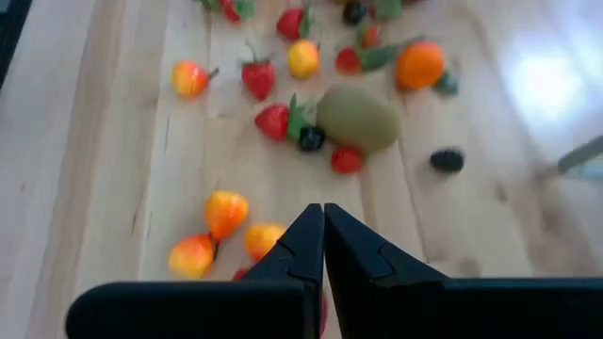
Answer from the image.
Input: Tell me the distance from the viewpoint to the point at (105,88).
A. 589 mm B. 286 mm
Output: B
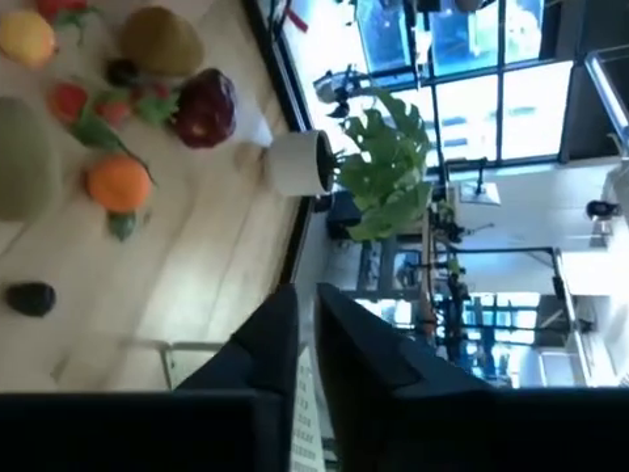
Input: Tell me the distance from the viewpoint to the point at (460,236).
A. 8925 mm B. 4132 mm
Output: B
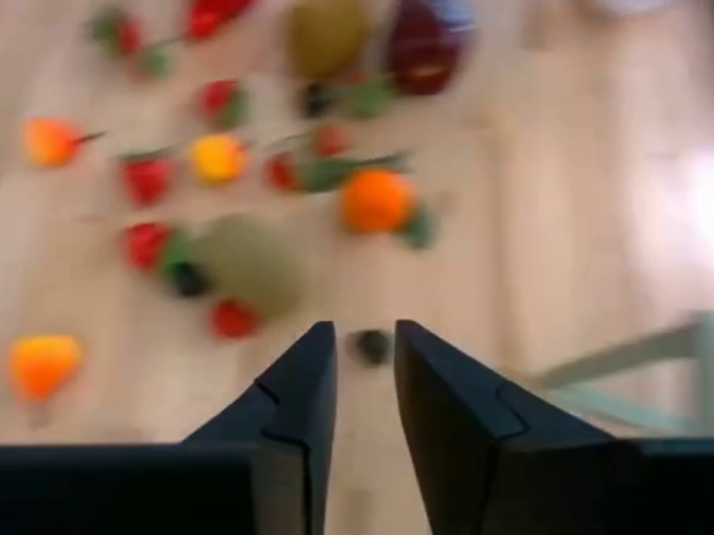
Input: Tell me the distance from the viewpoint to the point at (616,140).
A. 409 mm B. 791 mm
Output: A
